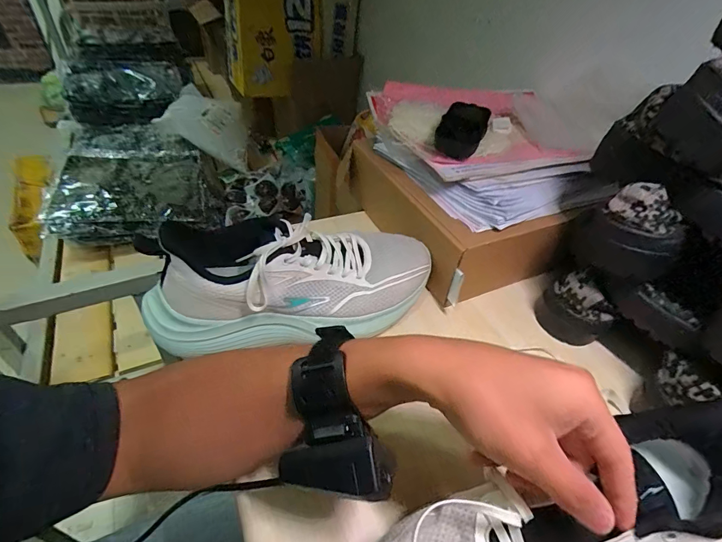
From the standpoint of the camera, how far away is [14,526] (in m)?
0.25

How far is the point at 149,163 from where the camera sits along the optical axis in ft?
3.51

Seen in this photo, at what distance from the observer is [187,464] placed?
0.829 feet

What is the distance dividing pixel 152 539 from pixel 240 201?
86.0 cm

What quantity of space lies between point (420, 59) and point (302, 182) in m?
0.60

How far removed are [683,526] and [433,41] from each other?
1364 millimetres

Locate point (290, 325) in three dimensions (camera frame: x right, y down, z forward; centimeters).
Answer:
(-6.7, 5.1, 35.4)

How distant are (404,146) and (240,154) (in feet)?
2.73

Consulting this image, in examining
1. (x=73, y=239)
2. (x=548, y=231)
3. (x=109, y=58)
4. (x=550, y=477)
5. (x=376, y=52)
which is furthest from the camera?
(x=109, y=58)

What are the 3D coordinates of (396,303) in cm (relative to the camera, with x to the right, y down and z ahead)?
(3.6, 3.3, 37.9)

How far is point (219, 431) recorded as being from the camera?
0.811ft

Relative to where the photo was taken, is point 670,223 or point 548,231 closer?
point 670,223

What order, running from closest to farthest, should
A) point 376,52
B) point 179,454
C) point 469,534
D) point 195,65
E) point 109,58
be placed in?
1. point 469,534
2. point 179,454
3. point 376,52
4. point 109,58
5. point 195,65

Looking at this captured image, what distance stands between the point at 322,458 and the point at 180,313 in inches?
7.09

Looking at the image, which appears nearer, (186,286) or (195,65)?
(186,286)

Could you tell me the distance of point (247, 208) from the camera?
3.595 ft

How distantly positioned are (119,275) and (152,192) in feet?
1.78

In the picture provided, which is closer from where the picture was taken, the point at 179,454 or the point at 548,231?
the point at 179,454

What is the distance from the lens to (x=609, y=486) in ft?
0.68

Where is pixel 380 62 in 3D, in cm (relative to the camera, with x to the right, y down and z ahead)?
(6.1, -66.2, 119.5)

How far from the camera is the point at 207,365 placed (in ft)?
0.90

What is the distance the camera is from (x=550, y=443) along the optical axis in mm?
192

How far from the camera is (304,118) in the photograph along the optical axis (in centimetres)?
140.5
